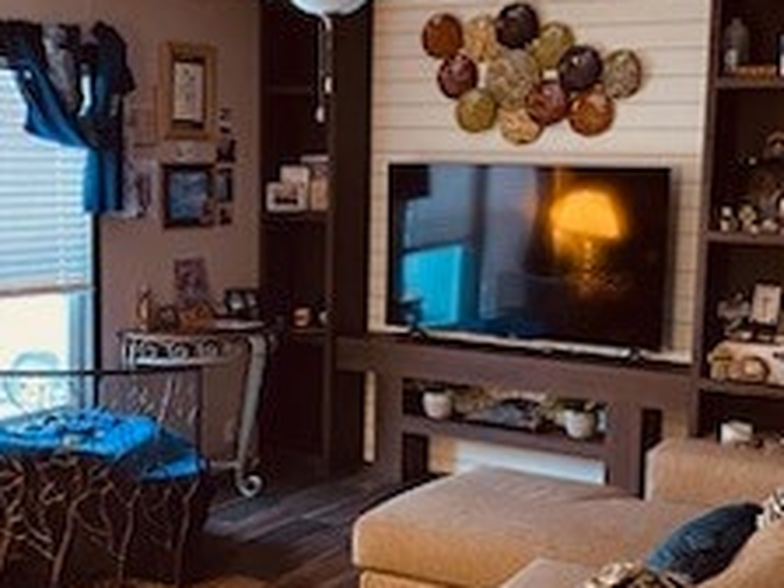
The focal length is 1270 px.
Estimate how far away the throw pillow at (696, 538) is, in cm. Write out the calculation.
Endpoints: (659, 575), (761, 505)
True size ≈ 27.3 cm
Size in pixels = sqrt((761 - 659)^2 + (575 - 505)^2) = 124 px
Distance = focal length * true size / size in pixels = 1270 * 27.3 / 124 = 279.6 cm
